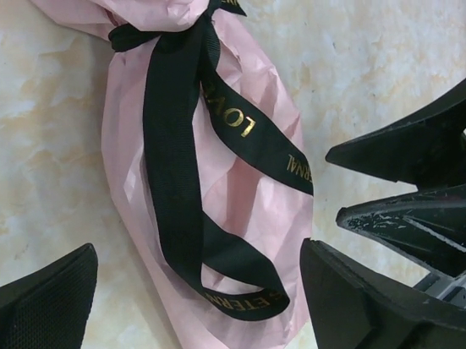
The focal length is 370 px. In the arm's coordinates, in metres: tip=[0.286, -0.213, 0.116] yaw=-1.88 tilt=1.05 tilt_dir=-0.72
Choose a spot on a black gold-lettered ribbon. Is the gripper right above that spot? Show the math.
Black gold-lettered ribbon: pixel (195, 242)
Going straight down, the gripper lands at: (158, 244)
Error right in the picture ≈ 0.015 m
Error up in the picture ≈ 0.000 m
Picture right, in the arm's axes = (cos(yaw), sin(yaw)) = (cos(-1.88), sin(-1.88)) = (-0.304, -0.953)
Picture up, in the arm's axes = (-sin(yaw), cos(yaw)) = (0.953, -0.304)
Move = error right * picture right + error up * picture up = 0.015 * (-0.304, -0.953) + 0.000 * (0.953, -0.304) = (-0.005, -0.014) m
Goal = tip + move = (0.286, -0.213) + (-0.005, -0.014) = (0.281, -0.227) m
Length of the move = sqrt((-0.005)^2 + (-0.014)^2) = 0.015 m
Lined up (within 0.02 m)? 0.015 < 0.02, so yes
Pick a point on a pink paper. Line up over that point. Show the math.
Pink paper: pixel (258, 209)
Going straight down, the gripper lands at: (158, 244)
Error right in the picture ≈ 0.075 m
Error up in the picture ≈ 0.019 m
Picture right, in the arm's axes = (cos(yaw), sin(yaw)) = (cos(-1.88), sin(-1.88)) = (-0.304, -0.953)
Picture up, in the arm's axes = (-sin(yaw), cos(yaw)) = (0.953, -0.304)
Move = error right * picture right + error up * picture up = 0.075 * (-0.304, -0.953) + 0.019 * (0.953, -0.304) = (-0.005, -0.077) m
Goal = tip + move = (0.286, -0.213) + (-0.005, -0.077) = (0.281, -0.290) m
Length of the move = sqrt((-0.005)^2 + (-0.077)^2) = 0.077 m
Lined up to begin with (within 0.02 m)? 0.077 >= 0.02, so no
